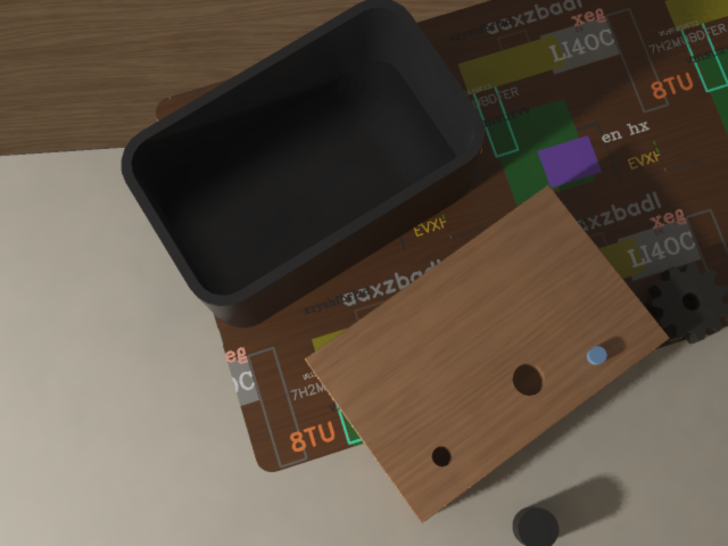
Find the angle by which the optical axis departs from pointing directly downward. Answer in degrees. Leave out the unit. 12
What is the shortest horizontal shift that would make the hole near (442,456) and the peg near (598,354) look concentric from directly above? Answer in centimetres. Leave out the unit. 12.8
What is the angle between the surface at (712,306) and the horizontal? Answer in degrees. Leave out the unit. 0
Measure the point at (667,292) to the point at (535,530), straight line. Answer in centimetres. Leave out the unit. 19.6
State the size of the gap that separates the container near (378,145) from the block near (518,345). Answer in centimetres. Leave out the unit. 3.5
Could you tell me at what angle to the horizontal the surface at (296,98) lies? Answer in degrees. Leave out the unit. 89
